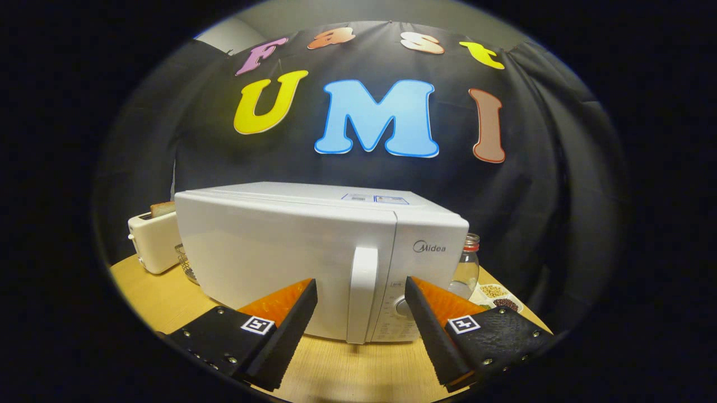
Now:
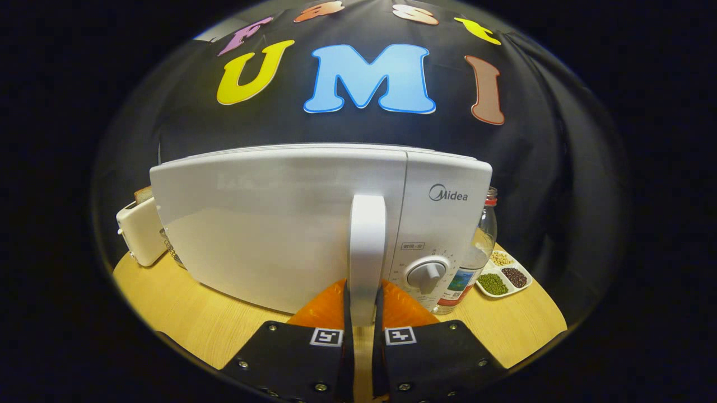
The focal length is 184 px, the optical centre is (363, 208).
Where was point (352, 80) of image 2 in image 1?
[361, 121]
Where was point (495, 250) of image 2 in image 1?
[488, 284]
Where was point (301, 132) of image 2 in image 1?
[312, 169]
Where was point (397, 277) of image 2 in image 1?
[388, 307]
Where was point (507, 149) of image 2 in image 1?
[507, 186]
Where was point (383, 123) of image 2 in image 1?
[388, 166]
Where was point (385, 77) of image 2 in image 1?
[392, 119]
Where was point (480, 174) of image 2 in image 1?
[457, 230]
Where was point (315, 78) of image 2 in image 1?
[327, 115]
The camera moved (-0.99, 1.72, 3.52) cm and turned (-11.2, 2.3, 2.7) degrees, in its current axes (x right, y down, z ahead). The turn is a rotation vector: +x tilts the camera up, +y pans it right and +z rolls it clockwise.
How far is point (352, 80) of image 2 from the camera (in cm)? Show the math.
Match in image 1: (361, 121)
Lens distortion: too large to triangulate
Depth ≈ 36.4 cm
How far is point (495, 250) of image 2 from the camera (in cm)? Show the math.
Match in image 1: (488, 284)
Lens distortion: too large to triangulate
Depth ≈ 37.1 cm
